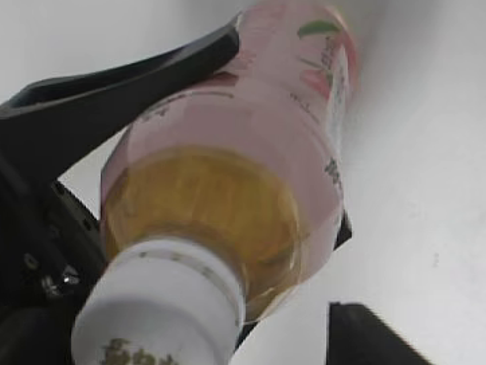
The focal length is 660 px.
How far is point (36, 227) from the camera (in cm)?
17.4
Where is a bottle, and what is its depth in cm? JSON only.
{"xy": [223, 197], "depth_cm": 12.7}
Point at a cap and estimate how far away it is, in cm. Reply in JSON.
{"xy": [157, 328], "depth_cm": 10.3}
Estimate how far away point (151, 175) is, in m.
0.133
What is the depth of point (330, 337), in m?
0.114
